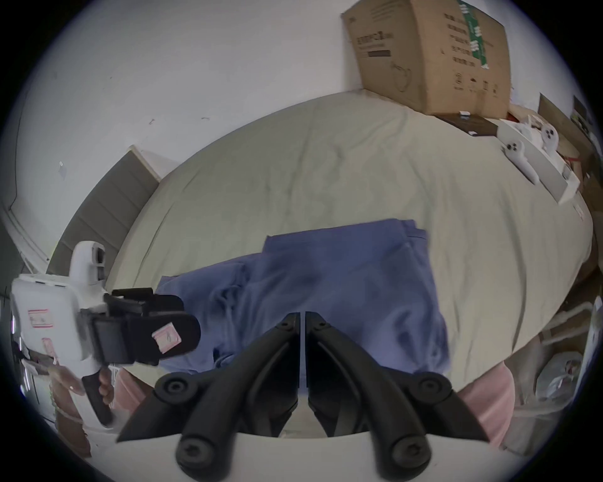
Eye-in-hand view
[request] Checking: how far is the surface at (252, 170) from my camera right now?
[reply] 0.425 m
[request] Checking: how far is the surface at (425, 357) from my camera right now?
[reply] 0.114 m
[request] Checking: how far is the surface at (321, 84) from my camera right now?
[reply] 0.730 m
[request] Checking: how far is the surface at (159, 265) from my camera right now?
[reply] 0.345 m
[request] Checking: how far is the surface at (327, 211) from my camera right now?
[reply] 0.263 m
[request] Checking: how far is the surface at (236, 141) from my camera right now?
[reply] 0.687 m
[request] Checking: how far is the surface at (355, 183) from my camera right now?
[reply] 0.278 m
